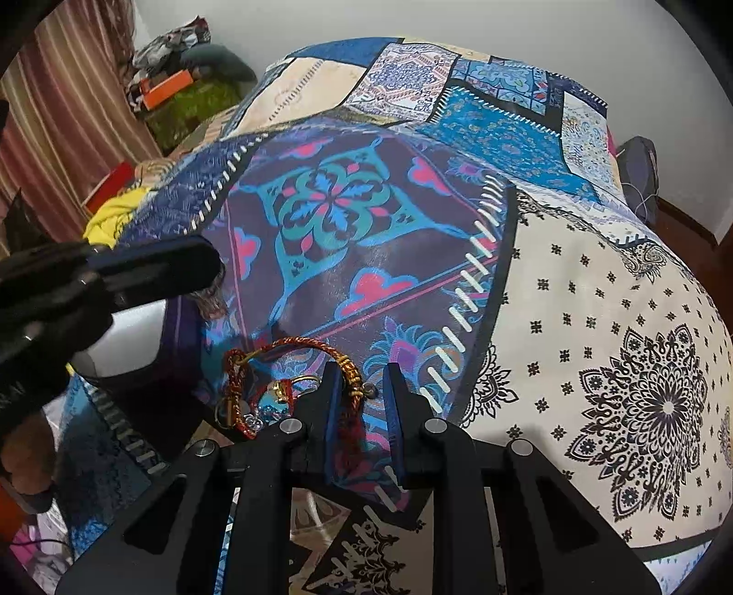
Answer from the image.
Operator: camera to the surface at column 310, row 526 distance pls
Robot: Roughly 0.090 m.
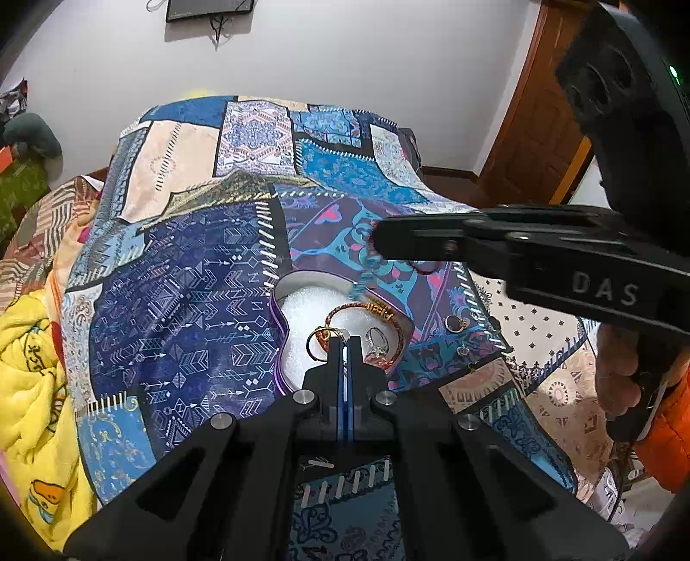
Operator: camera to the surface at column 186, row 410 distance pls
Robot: Roughly 0.134 m.
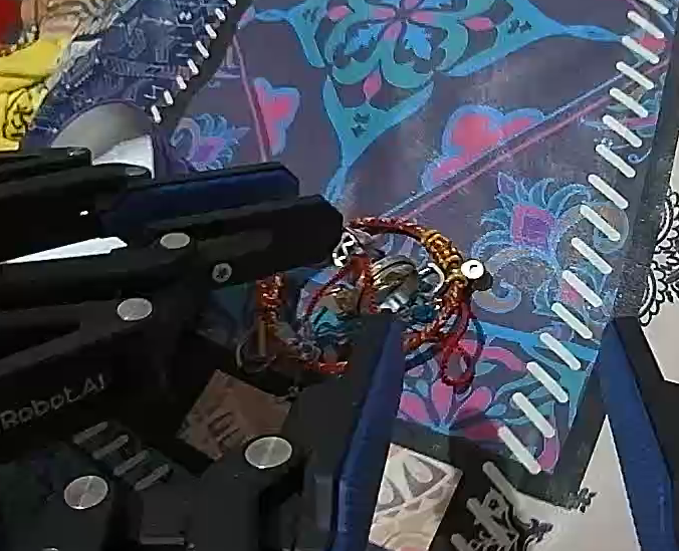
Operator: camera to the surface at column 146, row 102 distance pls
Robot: Roughly 0.285 m.
